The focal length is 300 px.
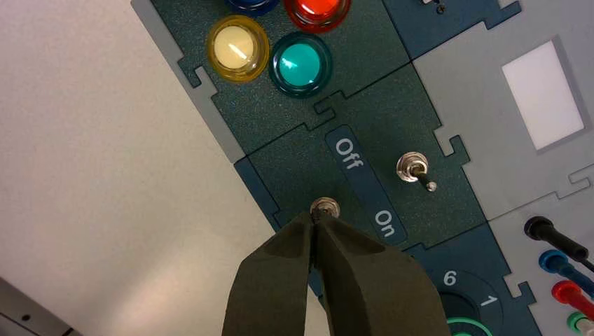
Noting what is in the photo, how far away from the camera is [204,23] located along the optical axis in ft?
0.497

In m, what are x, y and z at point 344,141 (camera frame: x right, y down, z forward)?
(0.028, -0.015, 0.161)

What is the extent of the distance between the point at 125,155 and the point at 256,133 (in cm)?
16.5

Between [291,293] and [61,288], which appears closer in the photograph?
[291,293]

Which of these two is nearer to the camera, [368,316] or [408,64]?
[368,316]

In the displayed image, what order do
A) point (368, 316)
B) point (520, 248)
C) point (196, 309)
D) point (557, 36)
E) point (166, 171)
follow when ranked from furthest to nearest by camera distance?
point (196, 309)
point (166, 171)
point (520, 248)
point (557, 36)
point (368, 316)

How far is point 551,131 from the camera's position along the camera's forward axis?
0.152 m

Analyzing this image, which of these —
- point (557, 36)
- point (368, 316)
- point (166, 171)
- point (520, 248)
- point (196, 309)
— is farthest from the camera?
point (196, 309)

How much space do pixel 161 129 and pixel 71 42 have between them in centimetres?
10.0

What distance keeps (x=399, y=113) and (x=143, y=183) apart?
0.747ft

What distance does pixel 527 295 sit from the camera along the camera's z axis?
0.174m

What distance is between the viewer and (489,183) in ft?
0.525

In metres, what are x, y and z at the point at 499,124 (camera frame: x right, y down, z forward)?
(0.107, -0.023, 0.153)

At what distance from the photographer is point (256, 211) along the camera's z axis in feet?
0.882

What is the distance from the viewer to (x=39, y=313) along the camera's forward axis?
43.7 cm

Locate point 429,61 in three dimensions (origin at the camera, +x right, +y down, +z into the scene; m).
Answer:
(0.068, -0.054, 0.148)

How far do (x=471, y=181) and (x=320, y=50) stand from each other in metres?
0.107

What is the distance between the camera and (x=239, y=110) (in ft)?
0.528

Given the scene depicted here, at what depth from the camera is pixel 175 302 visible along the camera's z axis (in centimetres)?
30.2

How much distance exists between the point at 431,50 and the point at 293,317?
14.0cm

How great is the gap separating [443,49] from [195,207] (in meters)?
0.227

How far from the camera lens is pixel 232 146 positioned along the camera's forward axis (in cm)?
16.6

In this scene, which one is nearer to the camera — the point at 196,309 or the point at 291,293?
the point at 291,293
